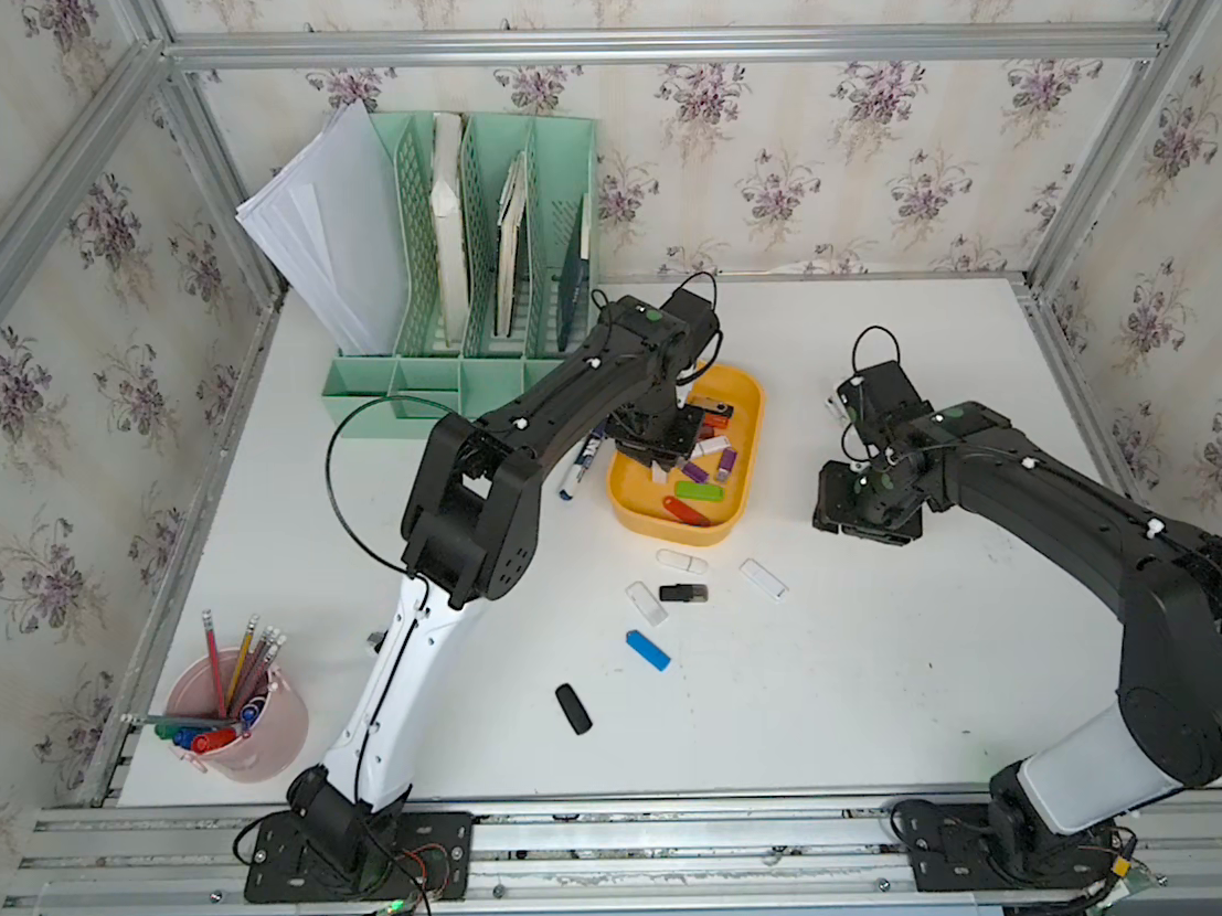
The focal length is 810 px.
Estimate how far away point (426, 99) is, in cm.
104.4
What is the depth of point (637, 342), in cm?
71.9
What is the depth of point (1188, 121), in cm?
97.5
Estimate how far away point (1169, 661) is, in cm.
44.9
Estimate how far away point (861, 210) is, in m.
1.198
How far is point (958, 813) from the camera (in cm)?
74.9
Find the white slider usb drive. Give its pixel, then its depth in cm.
(623, 673), 86.0 cm
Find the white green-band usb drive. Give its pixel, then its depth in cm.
(692, 563), 93.2 cm
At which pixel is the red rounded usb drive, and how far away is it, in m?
(671, 503), 0.984 m
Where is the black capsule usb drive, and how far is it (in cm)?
(580, 719), 82.7 cm
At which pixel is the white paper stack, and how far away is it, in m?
(332, 220), 0.965 m
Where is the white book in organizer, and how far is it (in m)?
(449, 191), 0.945 m
